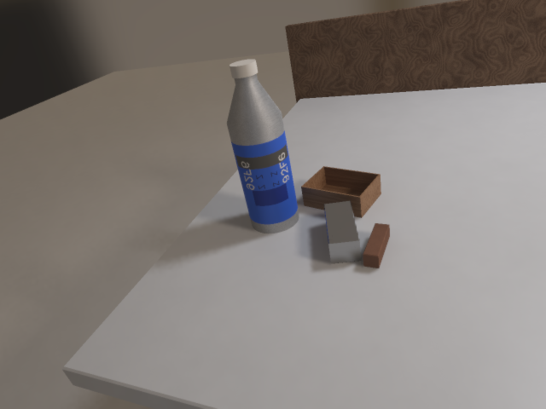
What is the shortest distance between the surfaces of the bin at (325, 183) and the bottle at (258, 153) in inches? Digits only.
0.6
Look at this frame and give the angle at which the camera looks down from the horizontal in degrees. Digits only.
31
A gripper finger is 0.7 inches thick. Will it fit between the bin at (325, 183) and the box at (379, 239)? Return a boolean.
true
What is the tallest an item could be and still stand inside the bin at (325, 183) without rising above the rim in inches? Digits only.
1.2
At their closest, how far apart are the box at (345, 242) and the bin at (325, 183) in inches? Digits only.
0.3
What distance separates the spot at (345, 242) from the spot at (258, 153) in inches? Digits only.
5.6
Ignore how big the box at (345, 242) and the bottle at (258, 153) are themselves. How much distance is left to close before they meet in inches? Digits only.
1.6
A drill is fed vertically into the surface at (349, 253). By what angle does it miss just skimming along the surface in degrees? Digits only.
0
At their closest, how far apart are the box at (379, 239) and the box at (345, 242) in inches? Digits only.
0.2
